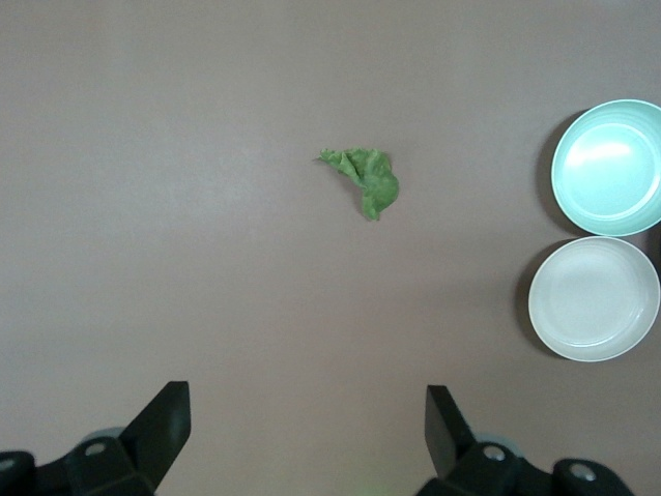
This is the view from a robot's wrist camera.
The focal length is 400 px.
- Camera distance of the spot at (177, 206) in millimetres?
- around 644 mm
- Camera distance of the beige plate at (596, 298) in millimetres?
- around 624 mm
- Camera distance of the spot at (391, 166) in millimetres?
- around 621 mm
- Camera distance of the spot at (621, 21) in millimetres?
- around 583 mm
